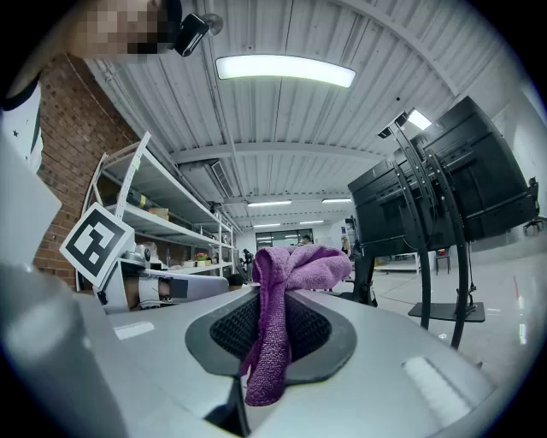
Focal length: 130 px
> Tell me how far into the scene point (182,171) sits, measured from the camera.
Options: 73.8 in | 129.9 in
73.8 in
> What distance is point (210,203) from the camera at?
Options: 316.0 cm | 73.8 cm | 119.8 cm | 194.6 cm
316.0 cm
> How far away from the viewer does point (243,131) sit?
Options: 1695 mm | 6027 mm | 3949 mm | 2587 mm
1695 mm
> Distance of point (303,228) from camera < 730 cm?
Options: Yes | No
Yes
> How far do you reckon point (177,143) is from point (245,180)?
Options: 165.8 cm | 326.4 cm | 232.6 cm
165.8 cm
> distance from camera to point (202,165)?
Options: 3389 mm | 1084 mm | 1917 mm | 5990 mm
1917 mm
